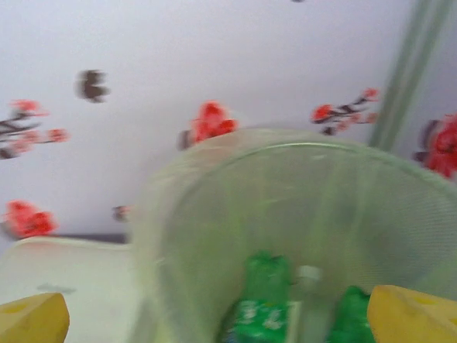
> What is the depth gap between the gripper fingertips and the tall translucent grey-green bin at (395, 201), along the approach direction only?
Still 19.9 cm.
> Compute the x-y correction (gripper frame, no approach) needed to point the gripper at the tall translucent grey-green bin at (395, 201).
It's 18.4 cm right and 6.9 cm down in the gripper's frame.
